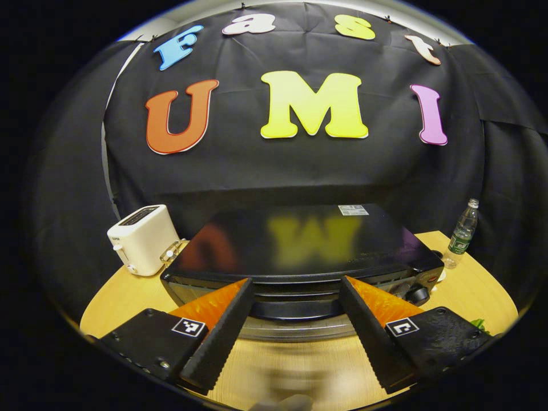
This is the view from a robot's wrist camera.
Question: Is the distance from the camera to the spot at (215,307) smaller than the distance from the camera to the spot at (265,144)? (Y/N)
Answer: Y

Question: Distance, the spot at (222,140) to the spot at (188,212)?
Answer: About 12.0 inches, straight-line.

Question: Where along the depth axis is the spot at (222,140), counting from the camera?
Answer: 21.2 inches from the camera.

